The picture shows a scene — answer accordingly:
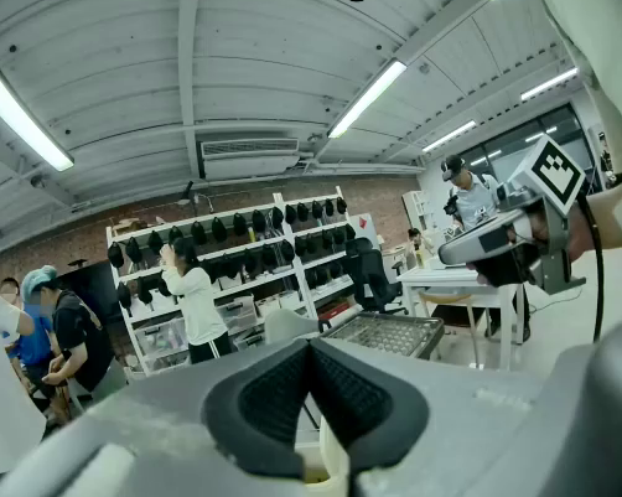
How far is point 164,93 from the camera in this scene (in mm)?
1016

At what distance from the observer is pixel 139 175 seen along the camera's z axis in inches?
72.17

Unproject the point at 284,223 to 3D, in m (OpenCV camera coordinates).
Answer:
(-0.305, -0.285, 2.117)

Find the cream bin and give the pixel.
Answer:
(331, 467)

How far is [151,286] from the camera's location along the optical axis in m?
1.47

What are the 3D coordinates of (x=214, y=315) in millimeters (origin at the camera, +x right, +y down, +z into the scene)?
(-649, 463, 1146)

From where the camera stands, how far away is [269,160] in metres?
2.21

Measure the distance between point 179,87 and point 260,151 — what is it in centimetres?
110.4

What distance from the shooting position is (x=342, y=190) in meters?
3.23

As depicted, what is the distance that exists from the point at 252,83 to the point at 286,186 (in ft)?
5.23

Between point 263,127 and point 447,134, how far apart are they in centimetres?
301.3

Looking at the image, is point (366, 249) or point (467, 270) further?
point (366, 249)

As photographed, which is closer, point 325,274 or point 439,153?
point 325,274

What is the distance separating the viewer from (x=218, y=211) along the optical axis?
7.713 feet

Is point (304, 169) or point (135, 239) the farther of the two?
point (304, 169)

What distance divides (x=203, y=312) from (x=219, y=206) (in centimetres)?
172.6

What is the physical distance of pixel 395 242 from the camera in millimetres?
3560

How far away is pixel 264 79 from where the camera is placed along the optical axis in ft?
4.32
